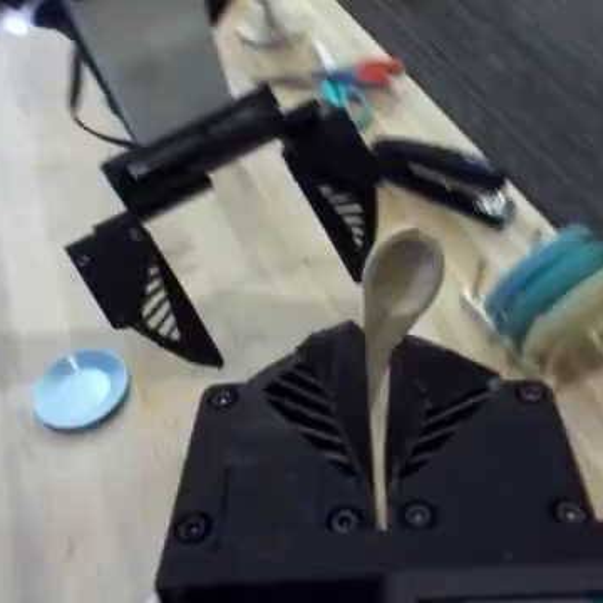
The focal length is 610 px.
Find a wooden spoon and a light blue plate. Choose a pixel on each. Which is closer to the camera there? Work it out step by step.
Wooden spoon: at (396, 302), depth ≈ 20.2 cm
Light blue plate: at (81, 389), depth ≈ 52.9 cm
Comparison: 20.2 < 52.9
Closer to the camera: wooden spoon
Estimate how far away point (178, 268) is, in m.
0.624
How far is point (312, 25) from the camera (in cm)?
92.2
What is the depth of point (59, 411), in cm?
51.2
